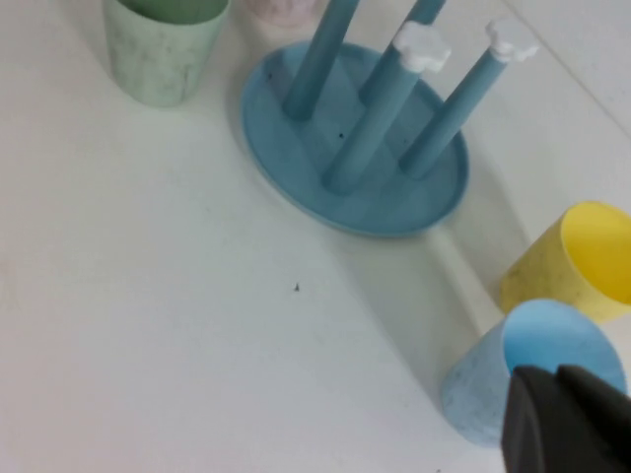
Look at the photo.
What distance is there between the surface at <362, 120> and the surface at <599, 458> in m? Estimated: 0.321 m.
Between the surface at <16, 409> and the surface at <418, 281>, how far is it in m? About 0.262 m, straight-line.
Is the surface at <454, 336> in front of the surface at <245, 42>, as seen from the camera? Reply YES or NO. YES
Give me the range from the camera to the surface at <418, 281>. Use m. The surface at <418, 281> sits about 0.425 m away.
